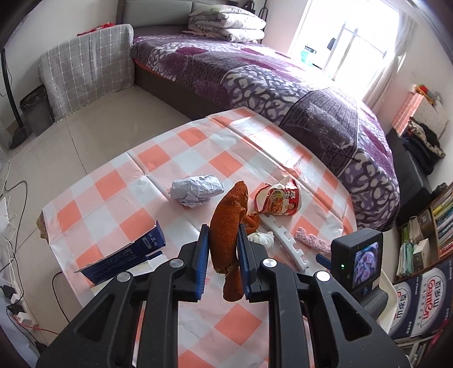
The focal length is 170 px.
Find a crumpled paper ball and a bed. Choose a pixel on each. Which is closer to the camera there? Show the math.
Crumpled paper ball: pixel (196, 190), depth ≈ 27.2 cm
Bed: pixel (254, 76), depth ≈ 57.0 cm
Depths: 27.2 < 57.0
Closer: crumpled paper ball
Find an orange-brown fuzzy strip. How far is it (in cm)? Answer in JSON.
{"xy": [228, 226], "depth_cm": 11.1}
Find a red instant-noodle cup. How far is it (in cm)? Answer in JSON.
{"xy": [279, 200], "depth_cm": 30.9}
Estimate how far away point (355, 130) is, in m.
0.527
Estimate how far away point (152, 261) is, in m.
0.212
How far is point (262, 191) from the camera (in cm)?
32.4
